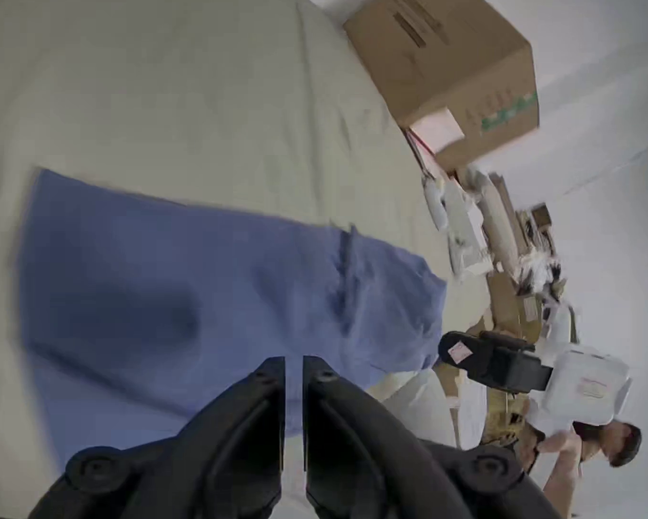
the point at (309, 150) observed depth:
31.4 cm
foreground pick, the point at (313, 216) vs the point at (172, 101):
the point at (172, 101)
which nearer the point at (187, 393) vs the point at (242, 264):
the point at (187, 393)
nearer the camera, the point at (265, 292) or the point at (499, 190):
the point at (265, 292)
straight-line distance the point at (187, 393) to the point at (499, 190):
181.1 cm
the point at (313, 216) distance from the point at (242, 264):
11.2 cm
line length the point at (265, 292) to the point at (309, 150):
19.8 cm
